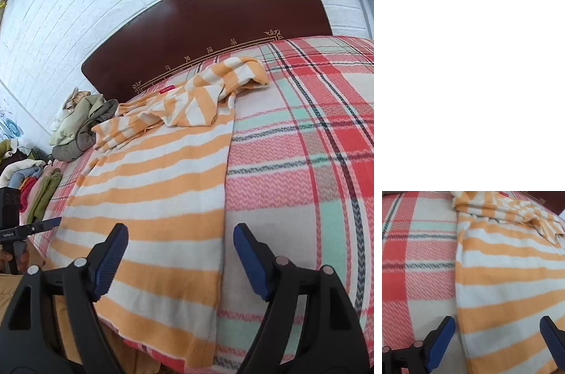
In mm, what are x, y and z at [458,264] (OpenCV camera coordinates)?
(-18, -21, 149)

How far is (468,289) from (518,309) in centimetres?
6.4

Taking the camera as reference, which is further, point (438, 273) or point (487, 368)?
point (438, 273)

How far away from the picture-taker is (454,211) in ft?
0.68

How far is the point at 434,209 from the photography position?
7.56 inches

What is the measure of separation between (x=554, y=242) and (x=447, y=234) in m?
0.30

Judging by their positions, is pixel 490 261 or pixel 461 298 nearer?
pixel 461 298

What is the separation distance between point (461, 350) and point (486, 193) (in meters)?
0.26

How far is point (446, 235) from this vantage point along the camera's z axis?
0.560ft

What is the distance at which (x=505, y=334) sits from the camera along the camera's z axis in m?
0.12

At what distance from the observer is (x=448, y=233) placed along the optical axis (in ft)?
0.57

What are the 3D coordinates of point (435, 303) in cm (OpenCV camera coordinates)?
(-3.8, 2.0, 12.2)

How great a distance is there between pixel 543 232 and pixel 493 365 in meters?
0.33

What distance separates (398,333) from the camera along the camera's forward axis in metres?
0.10

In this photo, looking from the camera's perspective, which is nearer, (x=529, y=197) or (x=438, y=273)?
(x=438, y=273)

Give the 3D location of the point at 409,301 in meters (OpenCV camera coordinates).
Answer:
(-0.064, 0.018, 0.113)

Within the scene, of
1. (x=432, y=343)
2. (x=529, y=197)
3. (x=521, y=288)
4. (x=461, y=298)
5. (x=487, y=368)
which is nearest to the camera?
(x=432, y=343)

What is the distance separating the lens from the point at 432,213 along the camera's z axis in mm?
185

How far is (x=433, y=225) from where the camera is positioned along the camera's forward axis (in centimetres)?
17.3

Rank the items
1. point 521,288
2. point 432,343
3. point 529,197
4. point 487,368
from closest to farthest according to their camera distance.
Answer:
1. point 432,343
2. point 487,368
3. point 521,288
4. point 529,197

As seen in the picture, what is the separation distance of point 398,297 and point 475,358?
0.305 ft

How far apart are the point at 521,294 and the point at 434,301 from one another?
108 mm

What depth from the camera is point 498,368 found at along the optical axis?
10.4cm
